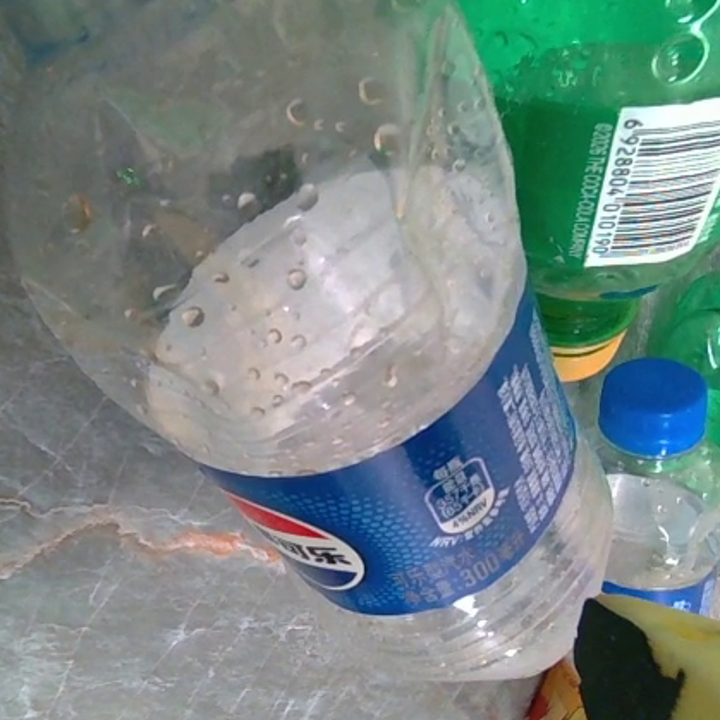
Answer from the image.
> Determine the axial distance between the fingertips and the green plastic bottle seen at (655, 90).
About 2.5 cm.
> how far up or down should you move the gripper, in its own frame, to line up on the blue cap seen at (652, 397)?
Down: 2.3 cm.
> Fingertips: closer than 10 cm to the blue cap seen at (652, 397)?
No.
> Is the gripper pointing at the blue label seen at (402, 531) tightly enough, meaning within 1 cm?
No.
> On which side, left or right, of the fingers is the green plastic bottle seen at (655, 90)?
Right.
